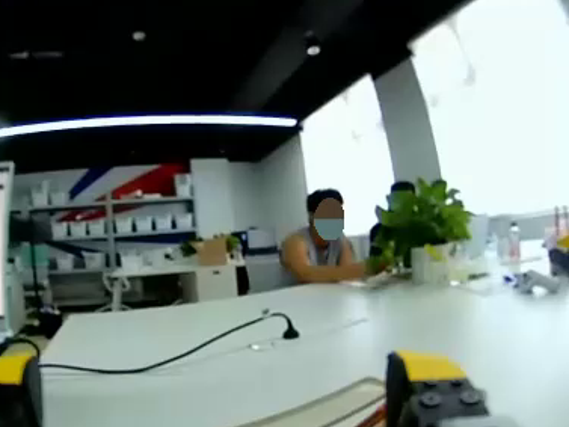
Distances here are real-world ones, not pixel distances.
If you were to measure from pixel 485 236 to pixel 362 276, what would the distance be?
834 millimetres

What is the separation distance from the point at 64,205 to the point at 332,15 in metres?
4.68

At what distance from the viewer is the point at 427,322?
2.085 ft

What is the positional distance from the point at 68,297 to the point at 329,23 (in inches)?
197.79

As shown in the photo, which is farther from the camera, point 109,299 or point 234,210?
point 234,210

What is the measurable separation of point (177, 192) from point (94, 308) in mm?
2396

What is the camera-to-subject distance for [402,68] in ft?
9.90

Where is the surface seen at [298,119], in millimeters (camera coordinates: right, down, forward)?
(244, -1433, 4748)

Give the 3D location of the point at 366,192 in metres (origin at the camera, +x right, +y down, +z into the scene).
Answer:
(0.984, -0.251, 3.705)

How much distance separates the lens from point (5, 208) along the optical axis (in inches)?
12.20

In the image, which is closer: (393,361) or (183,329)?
(393,361)

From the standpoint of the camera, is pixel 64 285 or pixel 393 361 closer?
pixel 393 361

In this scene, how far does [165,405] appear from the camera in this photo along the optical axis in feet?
1.16

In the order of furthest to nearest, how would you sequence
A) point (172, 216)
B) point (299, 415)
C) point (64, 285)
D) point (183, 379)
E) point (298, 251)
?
point (172, 216) → point (64, 285) → point (298, 251) → point (183, 379) → point (299, 415)

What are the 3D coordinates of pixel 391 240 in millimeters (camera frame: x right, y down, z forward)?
(426, 102, 1195)

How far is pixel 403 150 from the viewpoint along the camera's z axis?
3148 mm

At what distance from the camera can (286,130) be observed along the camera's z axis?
16.888 feet

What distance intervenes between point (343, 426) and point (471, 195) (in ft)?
9.17

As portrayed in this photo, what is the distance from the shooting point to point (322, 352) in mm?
550

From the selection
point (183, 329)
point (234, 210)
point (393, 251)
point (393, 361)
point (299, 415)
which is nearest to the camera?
point (393, 361)

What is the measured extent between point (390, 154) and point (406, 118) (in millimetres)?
446

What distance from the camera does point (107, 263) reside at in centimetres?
440.4

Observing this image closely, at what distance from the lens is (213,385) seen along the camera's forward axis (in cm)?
42.8
